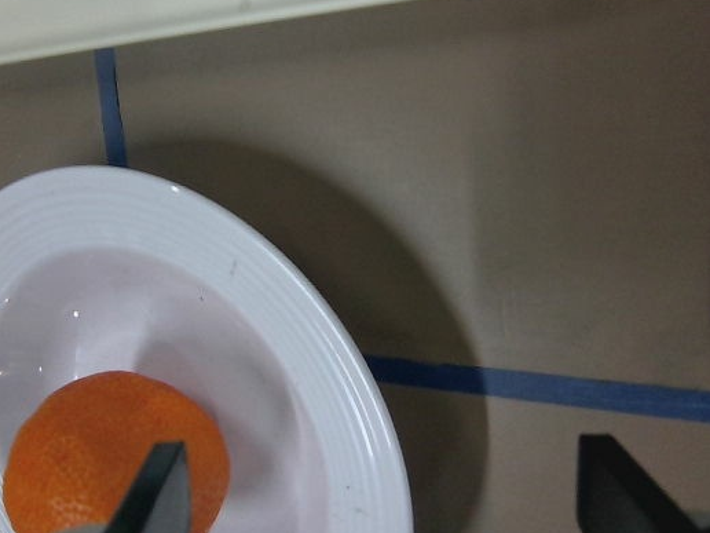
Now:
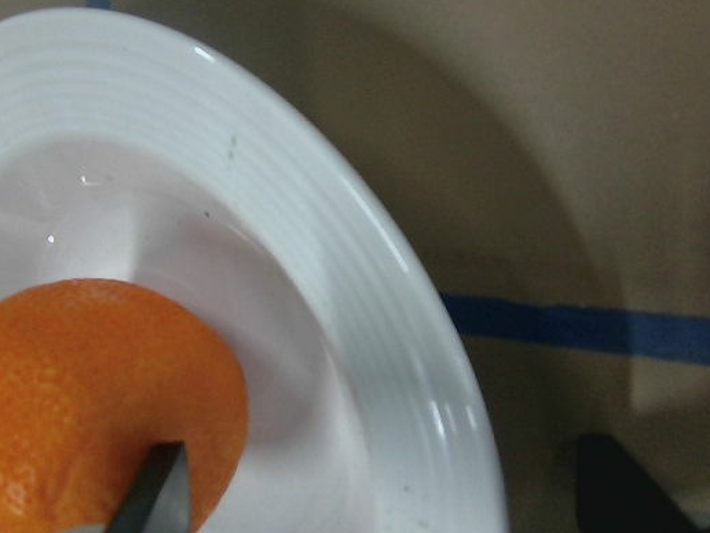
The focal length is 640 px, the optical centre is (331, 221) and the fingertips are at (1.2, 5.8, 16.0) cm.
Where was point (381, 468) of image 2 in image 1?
[331, 476]
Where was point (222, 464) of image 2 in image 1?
[211, 504]
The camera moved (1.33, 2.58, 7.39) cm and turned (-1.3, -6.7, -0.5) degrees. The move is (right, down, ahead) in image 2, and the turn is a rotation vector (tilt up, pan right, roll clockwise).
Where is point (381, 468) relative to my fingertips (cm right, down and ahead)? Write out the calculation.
Same point in image 1: (331, 476)
Lens distortion: small
Without the rotation = (331, 476) rotated by (1.3, 6.7, 0.5) degrees = (404, 461)
Parallax in x = 404 - 381 = 23 px
Pixels from centre = 404 - 331 = 73 px
Depth = (focal length × move right - pixels from centre × move ahead) / parallax = (640 × 1.33 - 73 × 7.39) / 23 = (851.2 - 539.47) / 23 = 311.73 / 23 = 13.6 cm
Right of the camera = (x - centre x) × depth / focal length = (381 - 331) × 13.6 / 640 = 1.1 cm
Down from the camera = (y - centre y) × depth / focal length = (468 - 221) × 13.6 / 640 = 5.2 cm
Offset = (right, down, depth) - fingertips = (1.1, 5.2, 13.6) - (1.2, 5.8, 16.0) = (-0.1, -0.6, -2.4) cm
Would the fingertips close on that exact spot? yes
